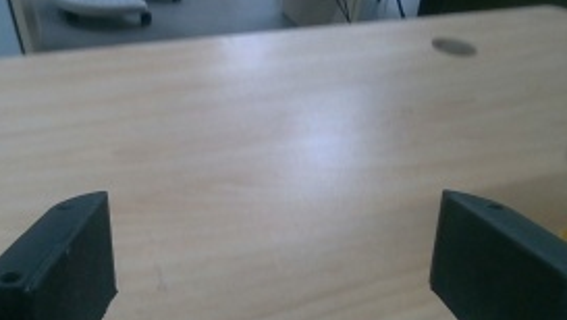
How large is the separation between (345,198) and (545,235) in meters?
0.223

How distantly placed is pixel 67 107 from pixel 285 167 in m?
0.186

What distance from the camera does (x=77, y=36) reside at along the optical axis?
180.4 centimetres

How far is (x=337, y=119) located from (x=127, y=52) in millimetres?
220

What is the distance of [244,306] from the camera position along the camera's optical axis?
0.746ft

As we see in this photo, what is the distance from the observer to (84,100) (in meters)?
0.363

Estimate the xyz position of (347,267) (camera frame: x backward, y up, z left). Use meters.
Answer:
(-0.258, -0.061, -0.036)

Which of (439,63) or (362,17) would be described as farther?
(362,17)

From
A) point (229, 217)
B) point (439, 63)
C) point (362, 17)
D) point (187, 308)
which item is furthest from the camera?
point (362, 17)

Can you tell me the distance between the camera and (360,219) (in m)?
0.292

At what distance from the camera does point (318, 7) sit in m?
1.917

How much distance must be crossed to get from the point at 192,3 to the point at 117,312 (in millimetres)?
2177

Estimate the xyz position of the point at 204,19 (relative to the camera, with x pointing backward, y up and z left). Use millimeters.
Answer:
(-2055, 633, 362)

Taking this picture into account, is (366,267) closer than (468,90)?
Yes

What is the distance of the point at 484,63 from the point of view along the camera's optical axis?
509 mm

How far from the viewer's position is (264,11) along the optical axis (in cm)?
223.0

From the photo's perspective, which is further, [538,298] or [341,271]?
[341,271]

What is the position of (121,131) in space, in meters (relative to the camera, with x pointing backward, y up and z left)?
(-0.335, 0.022, 0.124)

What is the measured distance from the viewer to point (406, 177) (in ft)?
1.092

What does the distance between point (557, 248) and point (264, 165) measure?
252 mm

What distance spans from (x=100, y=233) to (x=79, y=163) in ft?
0.780

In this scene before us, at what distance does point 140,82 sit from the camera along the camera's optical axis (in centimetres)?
39.9

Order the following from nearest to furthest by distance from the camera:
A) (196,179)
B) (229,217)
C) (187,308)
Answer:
(187,308)
(229,217)
(196,179)
